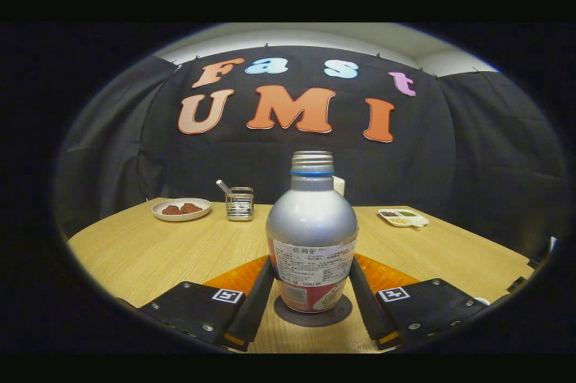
Does the bottle measure over 0.036 meters across?
yes

Would moving the small white divided dish @ (x=403, y=217) left or right bring it to the horizontal centre of the image?
left

Does the bottle lie closer to the camera than the white plate @ (x=181, y=209), or farther from it?
closer

Is the bottle farther from or closer to the camera than the small white divided dish @ (x=403, y=217)? State which.
closer

To get the small white divided dish @ (x=403, y=217) over to the white plate @ (x=181, y=209), would it have to go right or left in the image?
left

Direction check: does moving the small white divided dish @ (x=403, y=217) to the bottle mean going left or right in the image?
left

Horizontally in the photo, is the path from the small metal holder @ (x=239, y=203) to the small white divided dish @ (x=403, y=217) to the right or to the left?
right

Would carrying the bottle to the small metal holder @ (x=239, y=203) move it farther from the camera or closer to the camera?
farther

